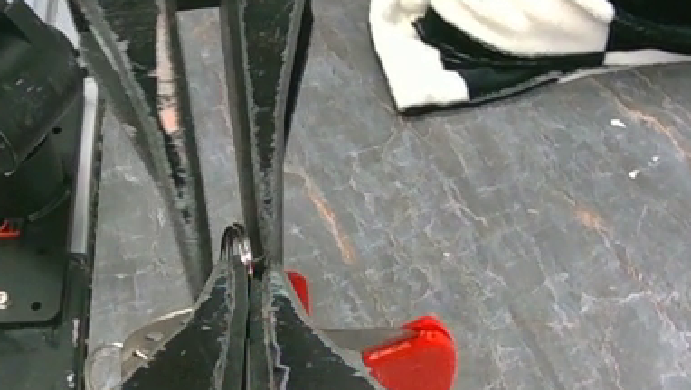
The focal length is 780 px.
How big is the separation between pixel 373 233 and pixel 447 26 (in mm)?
183

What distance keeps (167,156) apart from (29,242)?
1.236 feet

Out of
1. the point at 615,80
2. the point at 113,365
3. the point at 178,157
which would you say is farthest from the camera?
the point at 615,80

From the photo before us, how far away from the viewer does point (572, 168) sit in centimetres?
57.5

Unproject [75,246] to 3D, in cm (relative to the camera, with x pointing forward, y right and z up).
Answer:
(49.1, -17.6, -3.3)

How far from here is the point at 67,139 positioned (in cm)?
52.7

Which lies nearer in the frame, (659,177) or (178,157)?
(178,157)

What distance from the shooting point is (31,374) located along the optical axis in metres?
0.441

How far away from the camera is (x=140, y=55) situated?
0.454 feet

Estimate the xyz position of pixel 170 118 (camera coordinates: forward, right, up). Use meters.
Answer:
(0.144, -0.033, 0.014)

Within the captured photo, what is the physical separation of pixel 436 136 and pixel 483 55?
7.6 cm

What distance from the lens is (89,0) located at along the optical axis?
13.4 centimetres

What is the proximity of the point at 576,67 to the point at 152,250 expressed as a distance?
34.4cm

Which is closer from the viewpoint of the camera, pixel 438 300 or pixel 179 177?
pixel 179 177

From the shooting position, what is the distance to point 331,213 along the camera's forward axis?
53.0 centimetres

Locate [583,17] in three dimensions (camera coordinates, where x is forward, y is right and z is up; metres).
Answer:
(0.563, 0.163, 0.124)

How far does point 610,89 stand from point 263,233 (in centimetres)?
52.7

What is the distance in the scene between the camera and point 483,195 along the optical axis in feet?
1.813

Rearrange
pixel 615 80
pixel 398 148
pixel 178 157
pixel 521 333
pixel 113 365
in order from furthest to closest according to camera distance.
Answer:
pixel 615 80 > pixel 398 148 > pixel 521 333 > pixel 113 365 > pixel 178 157

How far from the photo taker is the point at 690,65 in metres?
0.646

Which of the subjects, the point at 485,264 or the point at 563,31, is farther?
the point at 563,31

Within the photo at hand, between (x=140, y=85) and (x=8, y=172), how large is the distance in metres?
0.330

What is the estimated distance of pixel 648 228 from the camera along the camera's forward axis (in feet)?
1.805
